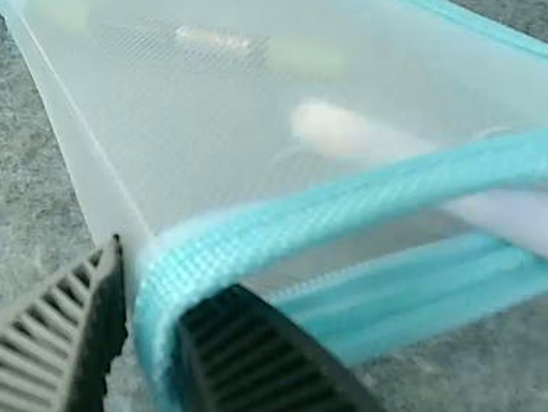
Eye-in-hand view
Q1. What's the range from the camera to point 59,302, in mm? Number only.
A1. 106

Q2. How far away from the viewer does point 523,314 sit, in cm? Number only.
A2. 19.7

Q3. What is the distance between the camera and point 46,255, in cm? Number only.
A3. 20.0

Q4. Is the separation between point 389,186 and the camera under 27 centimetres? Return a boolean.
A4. True

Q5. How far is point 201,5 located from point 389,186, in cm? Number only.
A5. 13.8

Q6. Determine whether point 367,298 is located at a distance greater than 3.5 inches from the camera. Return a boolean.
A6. True

